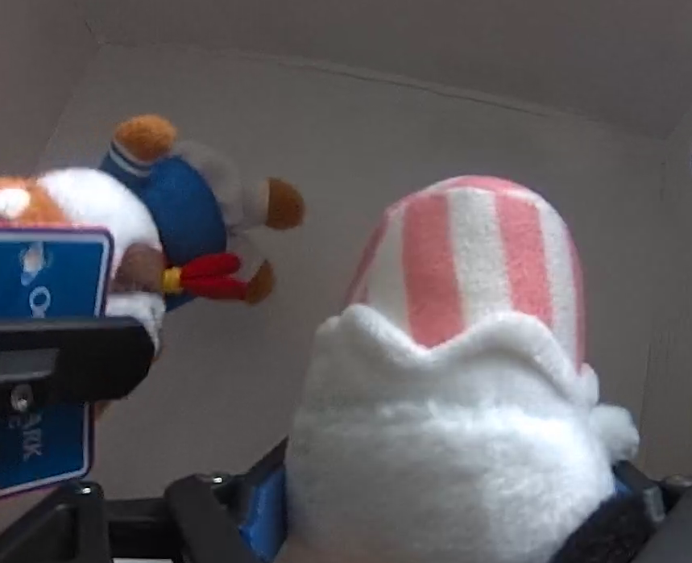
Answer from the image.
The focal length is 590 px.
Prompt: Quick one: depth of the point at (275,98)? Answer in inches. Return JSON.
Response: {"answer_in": 11.0}

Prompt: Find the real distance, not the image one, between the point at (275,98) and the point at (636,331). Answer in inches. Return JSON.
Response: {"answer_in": 7.7}

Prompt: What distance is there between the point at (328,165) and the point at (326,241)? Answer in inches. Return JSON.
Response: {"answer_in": 1.5}

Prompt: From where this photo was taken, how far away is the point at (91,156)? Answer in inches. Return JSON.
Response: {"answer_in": 11.0}

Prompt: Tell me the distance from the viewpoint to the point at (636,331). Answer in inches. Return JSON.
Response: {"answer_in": 9.0}

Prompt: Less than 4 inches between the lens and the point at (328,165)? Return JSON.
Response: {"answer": false}

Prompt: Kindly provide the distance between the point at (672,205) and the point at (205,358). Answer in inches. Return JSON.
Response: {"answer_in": 8.3}

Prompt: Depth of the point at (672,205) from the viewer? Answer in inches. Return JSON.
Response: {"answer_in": 9.2}

